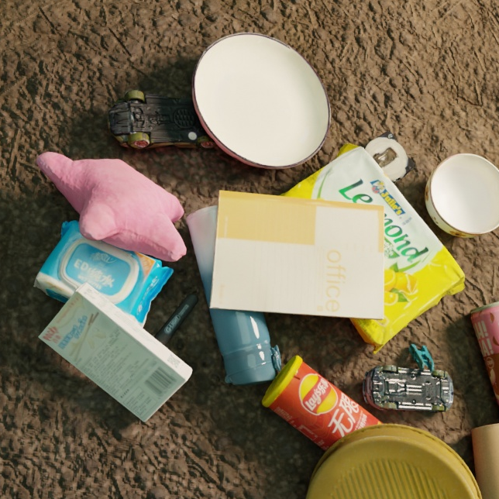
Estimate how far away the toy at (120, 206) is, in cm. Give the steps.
Edge pixels: (39, 167), (183, 211)
True span ≈ 17.6 cm
Span in the image = √((183 - 39)² + (211 - 167)²) = 151 px
Focal length ≈ 710 px
Distance from the camera = focal length × true span / span in the image = 710 × 17.6 / 151 = 82.8 cm
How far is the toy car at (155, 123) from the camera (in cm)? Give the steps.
Edge pixels: (108, 123), (200, 122)
True span ≈ 11.7 cm
Span in the image = √((200 - 108)² + (123 - 122)²) = 92 px
Distance from the camera = focal length × true span / span in the image = 710 × 11.7 / 92 = 90.3 cm
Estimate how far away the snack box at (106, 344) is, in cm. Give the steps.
Edge pixels: (61, 307), (170, 396)
True span ≈ 15.8 cm
Span in the image = √((170 - 61)² + (396 - 307)²) = 141 px
Distance from the camera = focal length × true span / span in the image = 710 × 15.8 / 141 = 79.6 cm
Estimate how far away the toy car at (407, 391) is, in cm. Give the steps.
Edge pixels: (362, 387), (453, 390)
True span ≈ 11.5 cm
Span in the image = √((453 - 362)² + (390 - 387)²) = 91 px
Distance from the camera = focal length × true span / span in the image = 710 × 11.5 / 91 = 89.7 cm
